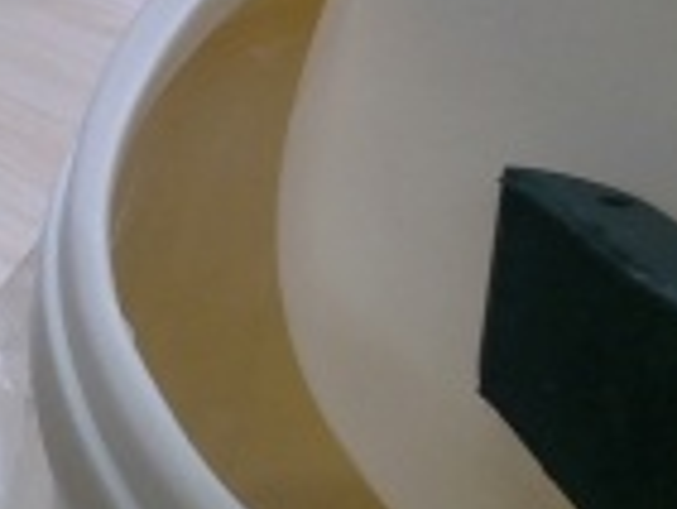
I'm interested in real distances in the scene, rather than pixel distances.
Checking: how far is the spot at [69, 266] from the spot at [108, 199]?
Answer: ~0.9 cm
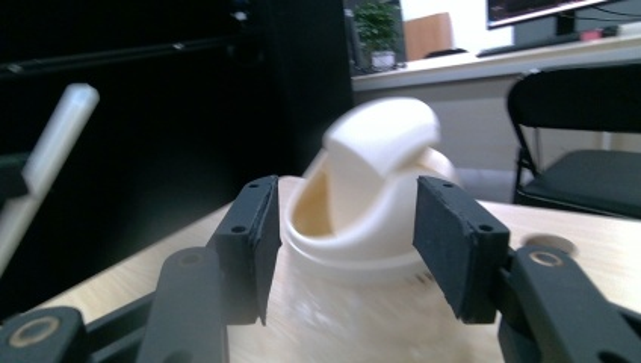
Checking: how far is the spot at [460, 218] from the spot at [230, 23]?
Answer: ~176.7 cm
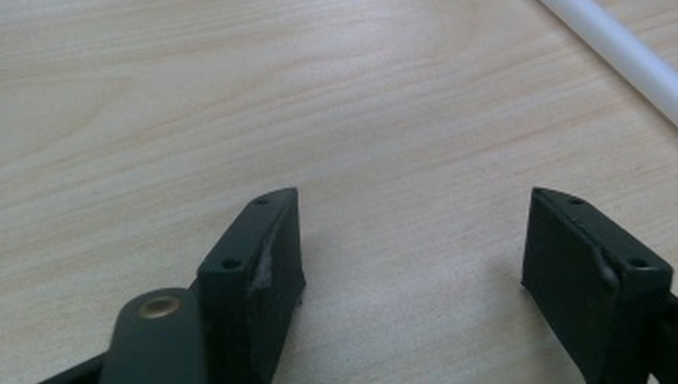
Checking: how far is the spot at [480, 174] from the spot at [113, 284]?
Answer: ~10.2 cm
